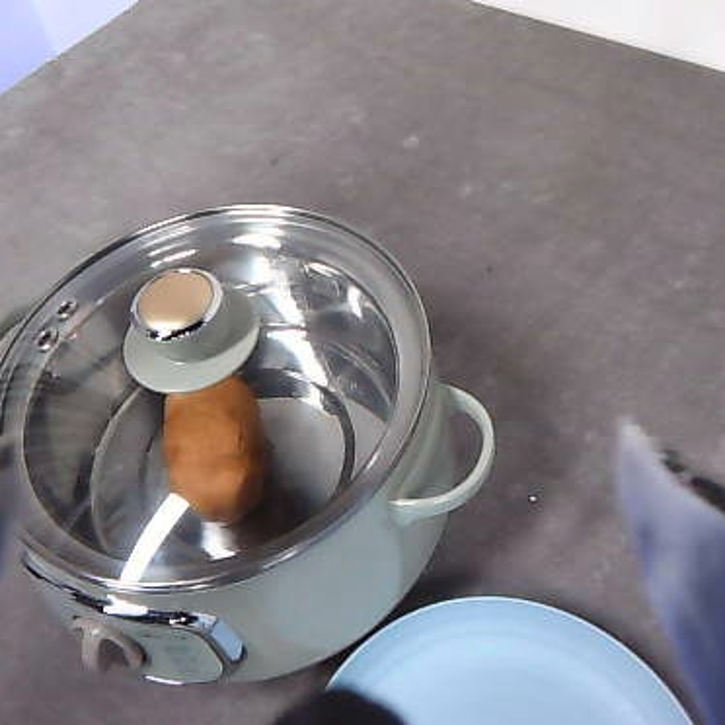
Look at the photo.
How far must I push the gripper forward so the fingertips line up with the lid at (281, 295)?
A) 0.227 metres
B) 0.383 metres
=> B
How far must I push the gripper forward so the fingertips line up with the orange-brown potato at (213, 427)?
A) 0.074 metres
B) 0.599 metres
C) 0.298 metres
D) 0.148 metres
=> C
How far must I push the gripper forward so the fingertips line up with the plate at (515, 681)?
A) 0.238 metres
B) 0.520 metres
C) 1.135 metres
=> A
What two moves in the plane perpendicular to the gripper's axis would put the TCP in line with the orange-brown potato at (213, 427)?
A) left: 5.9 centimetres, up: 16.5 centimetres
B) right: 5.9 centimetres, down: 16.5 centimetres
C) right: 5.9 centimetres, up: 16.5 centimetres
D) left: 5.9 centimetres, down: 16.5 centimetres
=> D
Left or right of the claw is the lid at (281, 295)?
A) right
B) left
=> B
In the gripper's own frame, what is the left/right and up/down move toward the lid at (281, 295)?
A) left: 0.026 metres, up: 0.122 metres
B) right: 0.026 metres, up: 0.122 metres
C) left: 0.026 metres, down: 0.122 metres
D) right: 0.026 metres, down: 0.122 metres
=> C
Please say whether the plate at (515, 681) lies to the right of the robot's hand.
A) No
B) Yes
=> B
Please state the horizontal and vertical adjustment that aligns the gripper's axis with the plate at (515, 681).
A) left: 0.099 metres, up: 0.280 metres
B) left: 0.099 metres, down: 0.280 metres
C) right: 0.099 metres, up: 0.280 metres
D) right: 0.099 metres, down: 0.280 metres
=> D
